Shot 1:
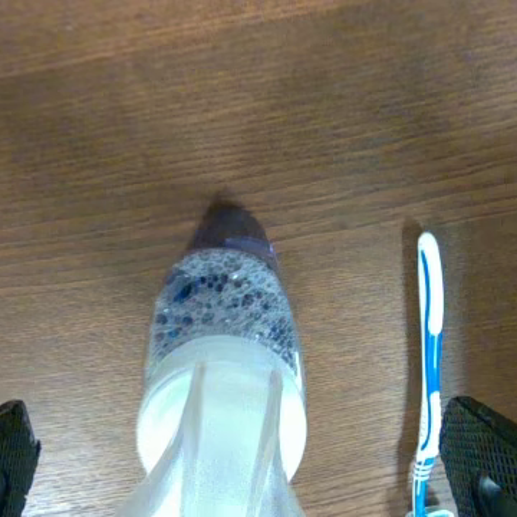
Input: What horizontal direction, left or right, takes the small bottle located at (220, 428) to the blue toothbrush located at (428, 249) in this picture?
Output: Right
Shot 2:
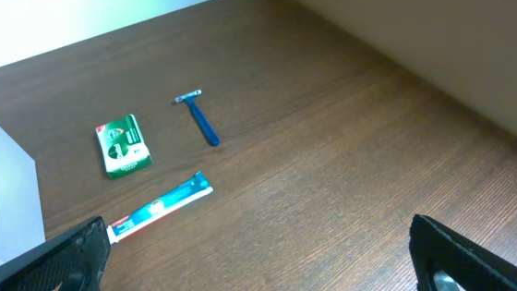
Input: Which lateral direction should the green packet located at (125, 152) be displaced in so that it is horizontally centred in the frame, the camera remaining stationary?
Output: Right
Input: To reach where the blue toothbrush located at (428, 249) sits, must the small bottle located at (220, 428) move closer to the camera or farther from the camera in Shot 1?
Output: Farther
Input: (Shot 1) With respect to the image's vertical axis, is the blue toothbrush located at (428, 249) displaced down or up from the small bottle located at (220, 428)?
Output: Up
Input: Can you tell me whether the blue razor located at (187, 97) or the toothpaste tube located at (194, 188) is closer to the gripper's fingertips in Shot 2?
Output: The toothpaste tube
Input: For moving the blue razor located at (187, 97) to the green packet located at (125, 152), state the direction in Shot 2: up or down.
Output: Down
